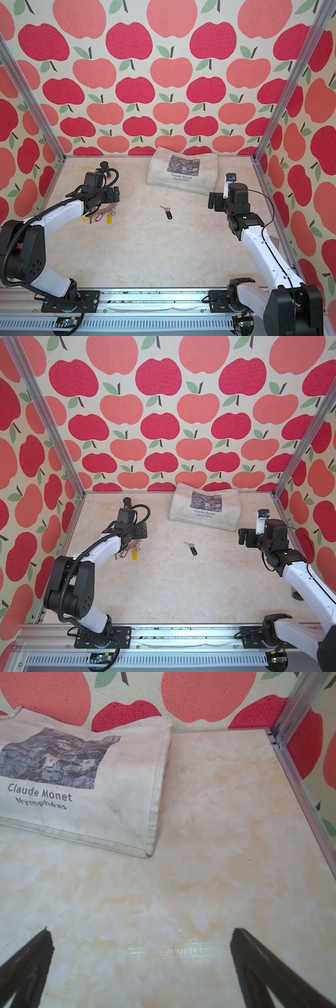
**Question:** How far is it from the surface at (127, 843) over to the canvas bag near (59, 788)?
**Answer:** Approx. 126 millimetres

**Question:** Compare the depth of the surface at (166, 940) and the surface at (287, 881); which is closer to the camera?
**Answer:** The surface at (166, 940)

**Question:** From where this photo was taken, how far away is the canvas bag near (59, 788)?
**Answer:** Approx. 248 millimetres

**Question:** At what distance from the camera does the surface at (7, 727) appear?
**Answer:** Approx. 298 millimetres

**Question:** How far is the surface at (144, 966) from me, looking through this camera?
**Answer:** Approx. 237 millimetres

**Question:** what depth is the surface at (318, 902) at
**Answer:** Approx. 292 millimetres

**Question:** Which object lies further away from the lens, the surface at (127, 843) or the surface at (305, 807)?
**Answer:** The surface at (305, 807)

